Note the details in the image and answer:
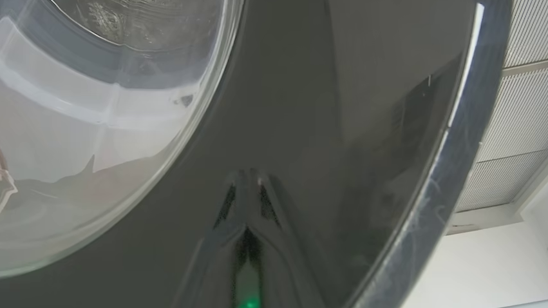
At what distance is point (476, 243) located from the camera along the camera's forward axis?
104.16 inches

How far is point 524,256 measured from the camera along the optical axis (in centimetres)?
248.6

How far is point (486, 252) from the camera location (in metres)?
2.586

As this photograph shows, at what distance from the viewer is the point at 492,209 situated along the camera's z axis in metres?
2.831

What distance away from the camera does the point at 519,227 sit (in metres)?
2.645
